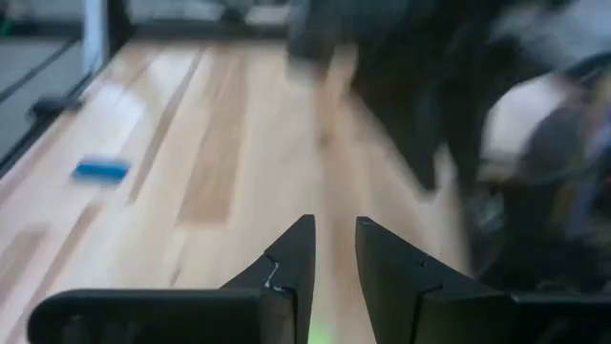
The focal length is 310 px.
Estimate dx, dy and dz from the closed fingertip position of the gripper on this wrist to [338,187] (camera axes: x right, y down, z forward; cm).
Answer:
(2.1, -0.5, 20.4)

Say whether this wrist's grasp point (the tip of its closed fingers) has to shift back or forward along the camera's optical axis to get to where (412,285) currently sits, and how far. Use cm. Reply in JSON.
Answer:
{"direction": "back", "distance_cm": 4.7}

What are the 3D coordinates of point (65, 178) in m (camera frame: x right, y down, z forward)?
(-0.243, 0.004, 0.309)

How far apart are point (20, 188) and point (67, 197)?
0.051 meters

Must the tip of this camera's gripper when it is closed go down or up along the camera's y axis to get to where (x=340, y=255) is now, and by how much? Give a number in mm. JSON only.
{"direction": "down", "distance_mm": 48}

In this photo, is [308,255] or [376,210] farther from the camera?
[376,210]

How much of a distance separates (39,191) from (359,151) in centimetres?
32.5

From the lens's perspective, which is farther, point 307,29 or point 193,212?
point 193,212

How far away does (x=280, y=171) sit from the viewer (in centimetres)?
32.7

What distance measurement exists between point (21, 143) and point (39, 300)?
217 millimetres

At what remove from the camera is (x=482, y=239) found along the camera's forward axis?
265mm

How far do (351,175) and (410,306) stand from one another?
26.7cm

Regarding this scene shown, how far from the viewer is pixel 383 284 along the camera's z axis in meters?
0.078

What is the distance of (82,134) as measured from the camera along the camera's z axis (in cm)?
36.0

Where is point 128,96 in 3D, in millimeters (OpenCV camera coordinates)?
(-246, -108, 424)

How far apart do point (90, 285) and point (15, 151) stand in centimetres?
21.6

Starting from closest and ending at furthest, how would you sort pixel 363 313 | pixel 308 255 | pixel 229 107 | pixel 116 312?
1. pixel 116 312
2. pixel 308 255
3. pixel 363 313
4. pixel 229 107

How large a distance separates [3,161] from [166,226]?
0.210 meters

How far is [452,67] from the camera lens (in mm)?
194

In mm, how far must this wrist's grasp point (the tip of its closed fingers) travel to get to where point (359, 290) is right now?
148

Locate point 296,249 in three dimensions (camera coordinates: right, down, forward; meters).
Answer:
(-0.003, 0.019, 0.077)

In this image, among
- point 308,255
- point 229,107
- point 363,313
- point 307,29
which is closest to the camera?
point 308,255

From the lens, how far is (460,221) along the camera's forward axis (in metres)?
0.287

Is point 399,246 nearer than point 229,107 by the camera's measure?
Yes

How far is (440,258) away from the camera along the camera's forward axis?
0.846 ft

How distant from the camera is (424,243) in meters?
0.268

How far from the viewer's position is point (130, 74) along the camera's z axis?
1.539 feet
